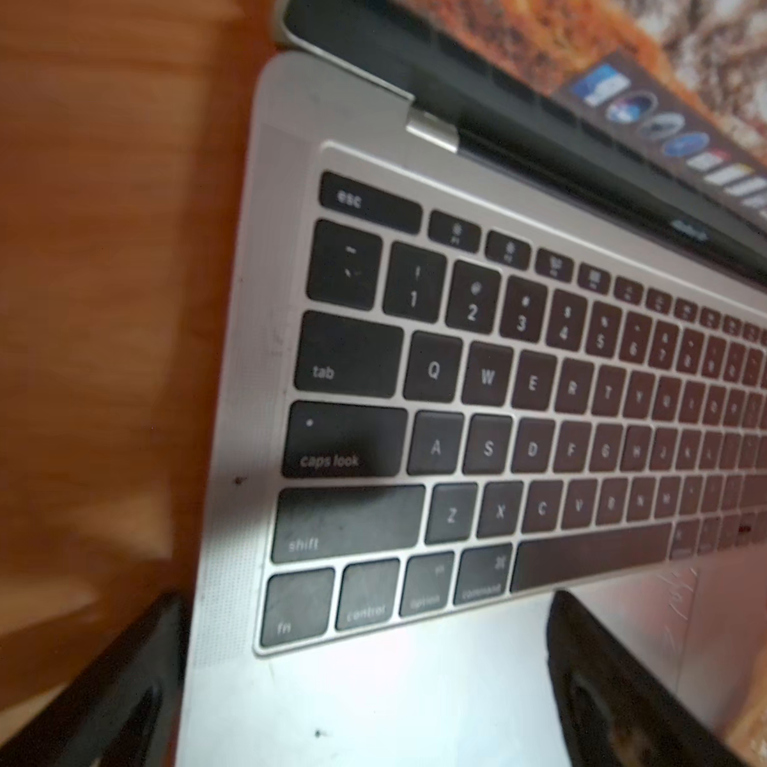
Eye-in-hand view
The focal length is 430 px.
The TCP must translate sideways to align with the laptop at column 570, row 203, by six centimetres to the right.
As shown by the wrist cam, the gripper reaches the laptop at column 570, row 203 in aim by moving up.
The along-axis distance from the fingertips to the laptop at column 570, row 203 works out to seven centimetres.
